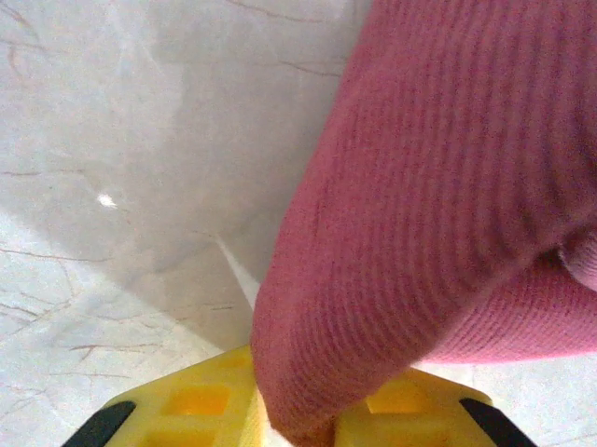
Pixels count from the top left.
lens-to-spot at pixel (x=459, y=407) distance:
0.061 m
the spot at pixel (x=125, y=356) vs the spot at pixel (x=109, y=124) nearer:
the spot at pixel (x=109, y=124)
camera-to-spot at pixel (x=201, y=317) distance:
0.085 m
direct distance the spot at pixel (x=459, y=407)–the spot at pixel (x=125, y=356):
0.073 m
the spot at pixel (x=374, y=73) distance to camera:
0.061 m
